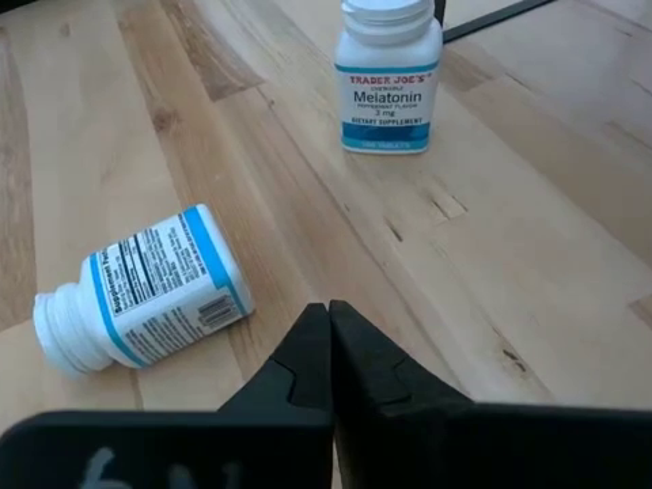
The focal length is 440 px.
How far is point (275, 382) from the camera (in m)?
0.066
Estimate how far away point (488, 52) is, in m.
0.287
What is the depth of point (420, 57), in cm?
19.7
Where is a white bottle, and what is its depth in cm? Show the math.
Pixel: (390, 46)
Edges: (337, 76), (436, 76)
Size in the image = 436 - 337 = 99 px
True size: about 4.7 cm
Distance from the camera = focal length * true size / size in the image = 440 * 4.7 / 99 = 20.9 cm
